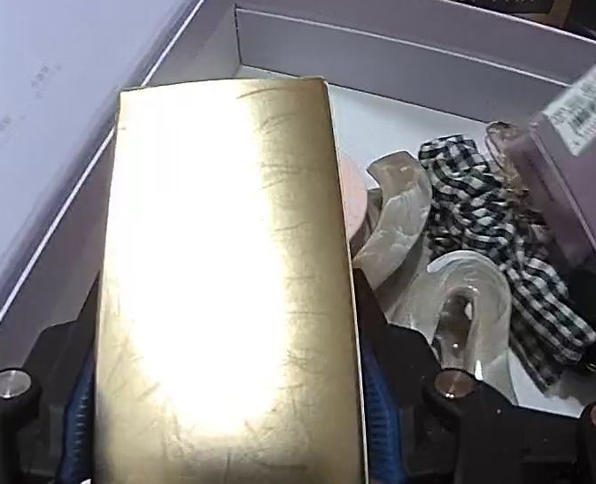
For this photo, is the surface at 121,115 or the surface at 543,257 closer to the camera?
The nearer one is the surface at 121,115.
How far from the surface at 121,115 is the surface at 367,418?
roughly 74mm
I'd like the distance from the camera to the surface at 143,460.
Roughly 81mm from the viewpoint.
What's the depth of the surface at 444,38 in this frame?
191mm from the camera.
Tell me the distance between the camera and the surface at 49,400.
It's roughly 77mm from the lens.
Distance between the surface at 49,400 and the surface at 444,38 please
Looks like 180mm.
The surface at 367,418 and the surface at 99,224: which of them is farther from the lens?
The surface at 99,224 is further away.
